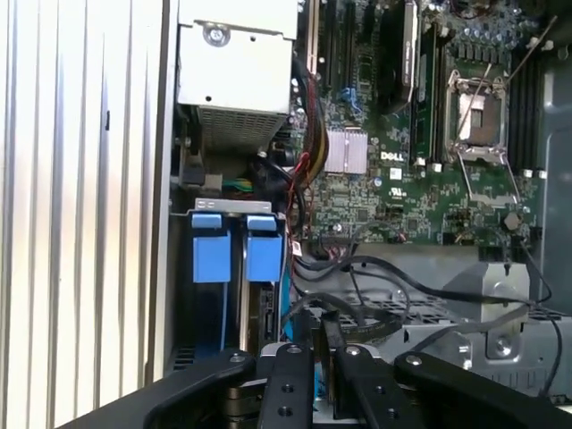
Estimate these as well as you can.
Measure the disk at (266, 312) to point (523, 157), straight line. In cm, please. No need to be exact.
36
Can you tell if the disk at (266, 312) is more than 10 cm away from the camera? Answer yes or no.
yes
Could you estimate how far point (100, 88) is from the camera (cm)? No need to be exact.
33
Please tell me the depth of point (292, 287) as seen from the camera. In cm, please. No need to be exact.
36
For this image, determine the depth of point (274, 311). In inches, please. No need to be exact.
8
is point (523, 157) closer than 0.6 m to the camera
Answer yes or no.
yes
